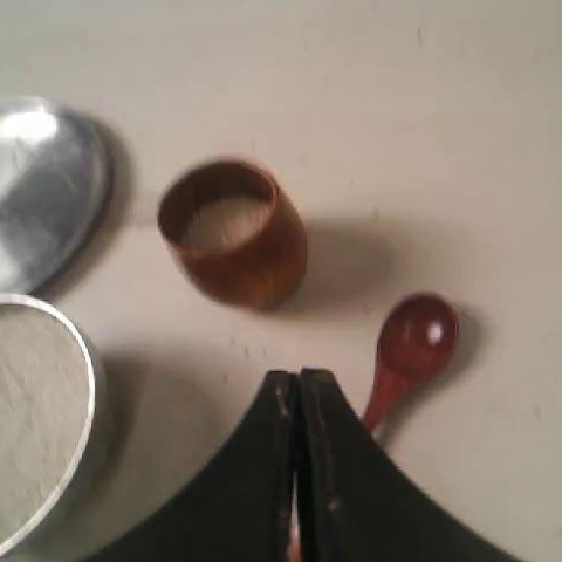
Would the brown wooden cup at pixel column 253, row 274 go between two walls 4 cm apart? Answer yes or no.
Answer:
No.
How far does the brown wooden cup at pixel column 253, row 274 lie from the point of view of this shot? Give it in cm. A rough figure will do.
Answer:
About 29 cm.
